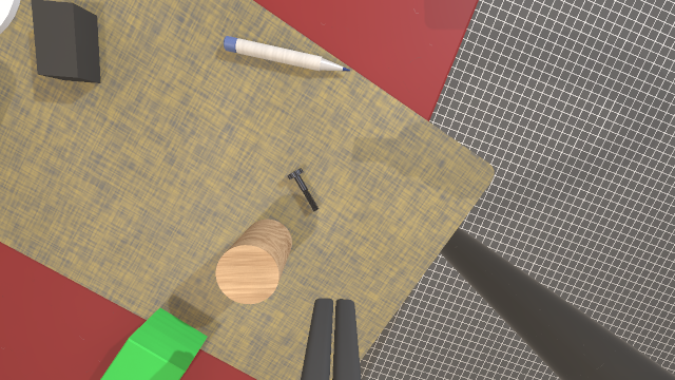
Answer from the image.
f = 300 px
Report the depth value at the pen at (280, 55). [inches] 8.0 inches.
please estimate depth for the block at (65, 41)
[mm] 190 millimetres.
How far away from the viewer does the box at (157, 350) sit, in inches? 8.2 inches.
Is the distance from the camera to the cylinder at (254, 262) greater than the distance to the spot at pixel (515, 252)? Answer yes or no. No.
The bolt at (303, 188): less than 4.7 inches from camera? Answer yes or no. No.
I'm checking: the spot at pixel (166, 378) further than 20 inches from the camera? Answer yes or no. No.
